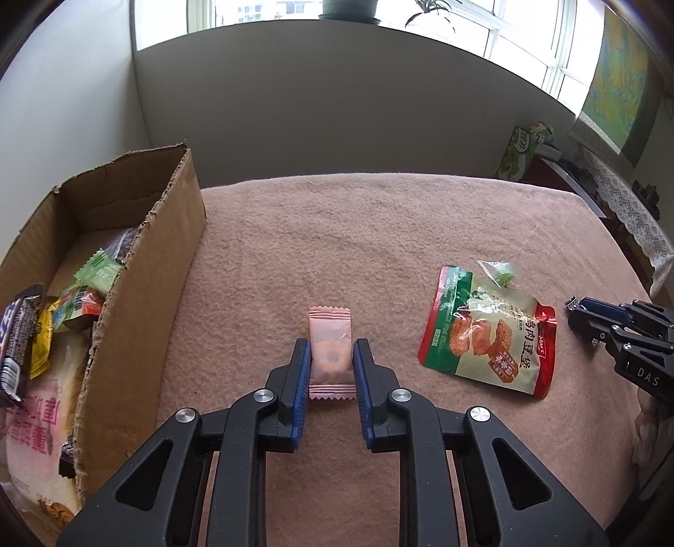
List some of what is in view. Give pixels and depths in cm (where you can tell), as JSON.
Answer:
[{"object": "green carton", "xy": [520, 153], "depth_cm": 62.8}, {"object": "cardboard box", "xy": [139, 303], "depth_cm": 8.4}, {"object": "small pink candy packet", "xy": [330, 332], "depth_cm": 12.6}, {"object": "cloth-covered table", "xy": [379, 235], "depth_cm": 17.7}, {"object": "lace-covered cabinet", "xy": [624, 206]}]

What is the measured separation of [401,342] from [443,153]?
754 millimetres

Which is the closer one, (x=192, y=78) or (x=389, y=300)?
(x=389, y=300)

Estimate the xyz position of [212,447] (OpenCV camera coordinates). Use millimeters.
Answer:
(-37, 51, 61)

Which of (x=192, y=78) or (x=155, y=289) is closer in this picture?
(x=155, y=289)

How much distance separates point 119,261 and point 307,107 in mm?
564

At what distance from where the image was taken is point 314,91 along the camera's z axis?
18.81 inches

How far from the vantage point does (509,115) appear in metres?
0.570

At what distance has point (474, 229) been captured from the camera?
19.4 cm

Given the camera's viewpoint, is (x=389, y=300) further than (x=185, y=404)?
Yes

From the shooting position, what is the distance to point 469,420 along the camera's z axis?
0.062m

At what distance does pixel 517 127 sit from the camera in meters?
0.599

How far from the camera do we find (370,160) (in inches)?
25.91

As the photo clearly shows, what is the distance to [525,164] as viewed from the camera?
0.622 metres

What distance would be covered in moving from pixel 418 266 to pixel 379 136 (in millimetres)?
580

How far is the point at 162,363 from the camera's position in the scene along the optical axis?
0.347 ft

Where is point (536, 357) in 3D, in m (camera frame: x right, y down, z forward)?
(0.122, 0.047, 0.114)

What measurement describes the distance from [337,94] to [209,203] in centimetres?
49.2
